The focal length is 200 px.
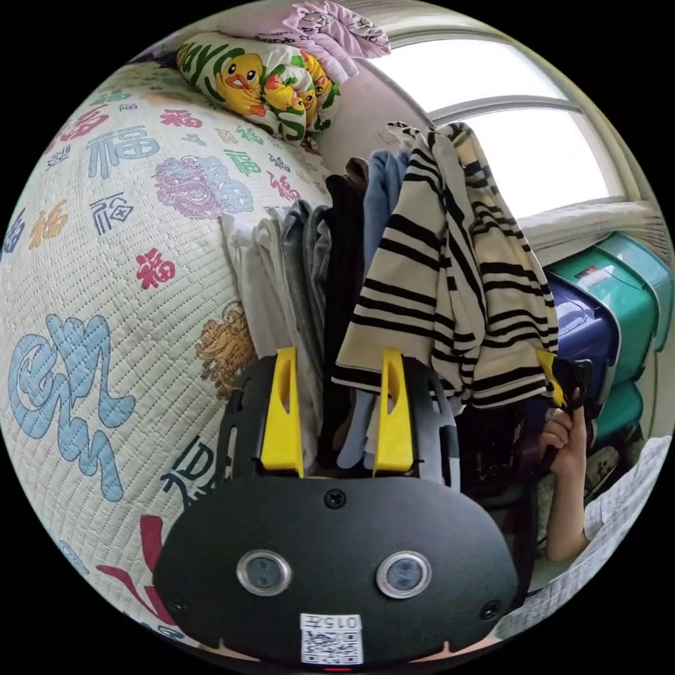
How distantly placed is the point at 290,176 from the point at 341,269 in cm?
51.8

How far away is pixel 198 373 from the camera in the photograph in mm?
166

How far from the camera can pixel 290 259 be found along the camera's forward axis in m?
0.232

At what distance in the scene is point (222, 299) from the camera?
0.683 feet

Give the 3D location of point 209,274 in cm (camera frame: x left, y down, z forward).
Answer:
(15.8, -8.4, 20.1)

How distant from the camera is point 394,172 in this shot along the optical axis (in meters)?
0.151

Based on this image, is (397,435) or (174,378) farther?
(174,378)

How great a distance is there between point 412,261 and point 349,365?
106mm

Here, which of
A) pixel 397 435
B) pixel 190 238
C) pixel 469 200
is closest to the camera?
pixel 397 435

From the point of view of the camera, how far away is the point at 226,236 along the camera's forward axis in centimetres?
22.5

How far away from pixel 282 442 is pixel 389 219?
6.65 inches

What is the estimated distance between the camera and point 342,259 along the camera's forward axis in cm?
18.5

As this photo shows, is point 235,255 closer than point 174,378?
No

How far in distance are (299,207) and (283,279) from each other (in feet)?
0.333

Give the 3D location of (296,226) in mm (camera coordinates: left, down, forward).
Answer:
(57, -154, 229)

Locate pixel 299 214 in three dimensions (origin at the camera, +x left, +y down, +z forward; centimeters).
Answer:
(5.4, -17.1, 22.4)

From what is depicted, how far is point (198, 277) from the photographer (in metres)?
0.188

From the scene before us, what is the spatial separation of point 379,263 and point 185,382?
8.22 inches

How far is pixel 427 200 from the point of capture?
5.17 inches

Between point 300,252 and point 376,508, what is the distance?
26.2 cm

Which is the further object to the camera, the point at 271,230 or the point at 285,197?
the point at 285,197

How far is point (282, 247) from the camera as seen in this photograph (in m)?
0.228

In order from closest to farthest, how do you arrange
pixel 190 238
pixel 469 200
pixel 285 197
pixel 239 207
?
pixel 469 200
pixel 190 238
pixel 239 207
pixel 285 197
